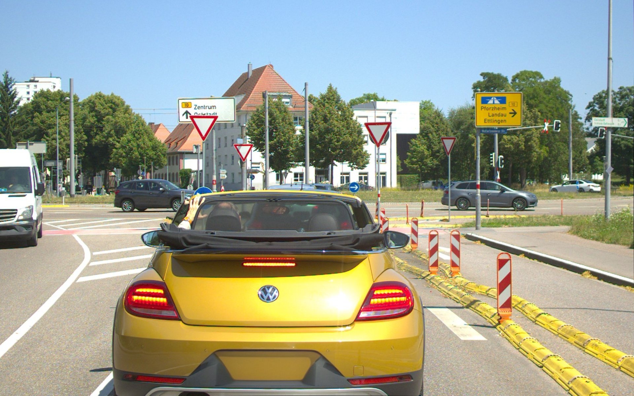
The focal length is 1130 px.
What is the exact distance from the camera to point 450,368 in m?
9.33

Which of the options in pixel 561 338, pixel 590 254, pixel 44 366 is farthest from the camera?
pixel 590 254

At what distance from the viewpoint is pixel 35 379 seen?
8.74 meters

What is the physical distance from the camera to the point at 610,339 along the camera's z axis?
11.1 metres

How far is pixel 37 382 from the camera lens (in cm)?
854

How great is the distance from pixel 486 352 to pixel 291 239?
11.4 feet

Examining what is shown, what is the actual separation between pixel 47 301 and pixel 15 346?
424 cm

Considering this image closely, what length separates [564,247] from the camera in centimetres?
2501

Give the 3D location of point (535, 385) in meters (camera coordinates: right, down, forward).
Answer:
(1.65, 1.43, 8.49)

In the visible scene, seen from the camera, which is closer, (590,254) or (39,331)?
(39,331)

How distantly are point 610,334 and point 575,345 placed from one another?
818 millimetres

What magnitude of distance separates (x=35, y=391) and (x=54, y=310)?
5.44m

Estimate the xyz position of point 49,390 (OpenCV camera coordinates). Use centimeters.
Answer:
(-193, 142, 823)

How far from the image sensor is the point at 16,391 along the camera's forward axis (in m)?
8.24

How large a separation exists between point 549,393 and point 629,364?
0.99 m

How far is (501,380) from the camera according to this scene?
28.5 ft

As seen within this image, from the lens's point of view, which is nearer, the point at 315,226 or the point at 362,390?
the point at 362,390

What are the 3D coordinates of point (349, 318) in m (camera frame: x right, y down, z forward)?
(0.19, 0.66, 5.98)

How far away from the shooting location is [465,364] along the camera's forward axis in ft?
31.0

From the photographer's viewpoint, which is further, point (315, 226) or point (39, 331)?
point (39, 331)

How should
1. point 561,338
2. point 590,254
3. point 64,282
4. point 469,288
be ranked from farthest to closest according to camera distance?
point 590,254
point 64,282
point 469,288
point 561,338

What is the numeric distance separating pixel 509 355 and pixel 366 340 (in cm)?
446

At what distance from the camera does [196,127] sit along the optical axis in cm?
3221
